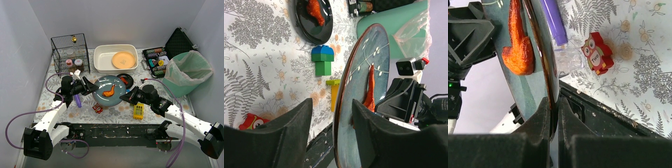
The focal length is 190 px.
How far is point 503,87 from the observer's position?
0.77 m

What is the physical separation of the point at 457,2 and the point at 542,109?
669 millimetres

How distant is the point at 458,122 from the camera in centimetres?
72.1

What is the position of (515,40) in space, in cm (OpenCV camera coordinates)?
(-4.2, -4.0, 17.2)

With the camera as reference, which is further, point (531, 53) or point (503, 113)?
point (503, 113)

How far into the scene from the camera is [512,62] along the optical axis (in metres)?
0.18

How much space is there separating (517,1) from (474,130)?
72.9cm

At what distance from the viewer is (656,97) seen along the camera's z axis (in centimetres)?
26.5

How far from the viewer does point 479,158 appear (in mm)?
32

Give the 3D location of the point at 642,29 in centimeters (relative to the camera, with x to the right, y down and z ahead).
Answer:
(11.4, -7.6, 25.6)

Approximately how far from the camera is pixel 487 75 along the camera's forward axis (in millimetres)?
722

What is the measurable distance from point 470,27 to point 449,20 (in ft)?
0.11

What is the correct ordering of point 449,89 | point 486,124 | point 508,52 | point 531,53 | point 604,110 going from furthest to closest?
point 486,124 → point 604,110 → point 449,89 → point 508,52 → point 531,53

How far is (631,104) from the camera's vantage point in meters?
0.31

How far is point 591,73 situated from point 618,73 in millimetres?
79

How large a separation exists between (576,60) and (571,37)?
55 mm

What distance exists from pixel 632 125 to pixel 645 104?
59 millimetres

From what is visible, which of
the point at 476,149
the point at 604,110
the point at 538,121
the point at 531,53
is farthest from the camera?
the point at 604,110

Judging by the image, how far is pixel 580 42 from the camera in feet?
1.32

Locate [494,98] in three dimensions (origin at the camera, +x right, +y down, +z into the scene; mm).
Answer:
(-270, 61, 765)

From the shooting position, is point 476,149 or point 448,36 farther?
point 448,36

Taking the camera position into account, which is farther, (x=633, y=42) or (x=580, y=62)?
(x=580, y=62)

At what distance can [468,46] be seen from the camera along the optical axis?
0.26 meters
